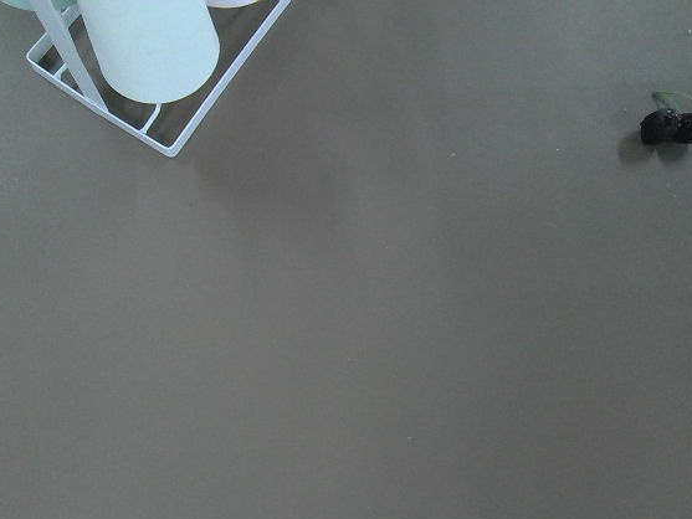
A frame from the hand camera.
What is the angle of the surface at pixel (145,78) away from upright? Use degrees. 15°
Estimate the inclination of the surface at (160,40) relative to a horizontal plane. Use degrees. 74°
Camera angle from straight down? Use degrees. 16°
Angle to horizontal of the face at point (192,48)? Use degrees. 74°
